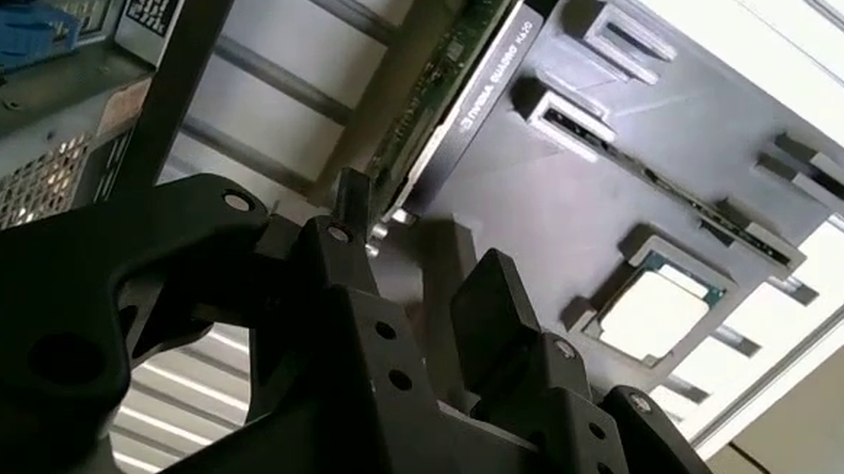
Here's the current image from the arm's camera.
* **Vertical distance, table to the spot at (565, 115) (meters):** 0.022
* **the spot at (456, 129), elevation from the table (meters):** 0.075
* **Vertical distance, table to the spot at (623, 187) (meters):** 0.000
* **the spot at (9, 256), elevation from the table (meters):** 0.192
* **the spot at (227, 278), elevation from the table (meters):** 0.162
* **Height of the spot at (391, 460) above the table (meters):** 0.206
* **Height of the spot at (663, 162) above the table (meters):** 0.000
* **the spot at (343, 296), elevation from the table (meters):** 0.175
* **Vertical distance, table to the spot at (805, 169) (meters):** 0.021
